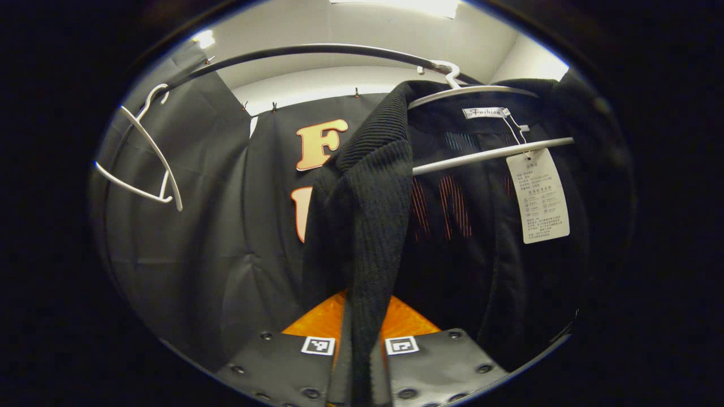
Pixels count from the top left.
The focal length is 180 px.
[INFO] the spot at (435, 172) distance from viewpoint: 152 mm
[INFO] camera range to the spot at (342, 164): 134 mm
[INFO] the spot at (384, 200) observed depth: 109 mm
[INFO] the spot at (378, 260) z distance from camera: 101 mm
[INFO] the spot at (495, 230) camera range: 115 mm
